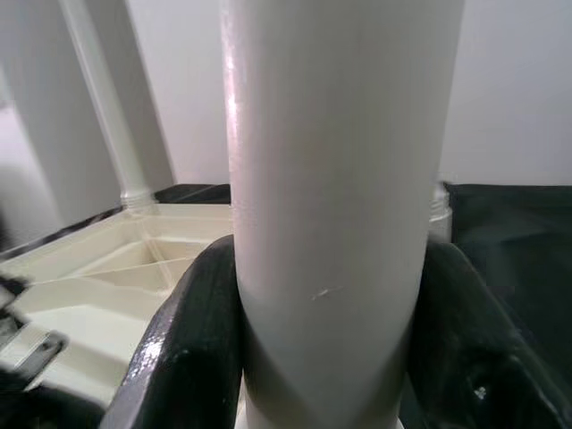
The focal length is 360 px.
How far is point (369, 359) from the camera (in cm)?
6.3
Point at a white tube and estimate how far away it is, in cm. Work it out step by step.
Location: (136, 192)
Edges: (94, 106), (118, 98)
Span in the image = √((118 − 94)² + (106 − 98)²) = 25 px
Actual span ≈ 4.2 cm
Distance = focal length × actual span ÷ span in the image = 360 × 4.2 ÷ 25 = 60.5 cm
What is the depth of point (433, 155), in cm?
6.0
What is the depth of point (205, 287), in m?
0.064
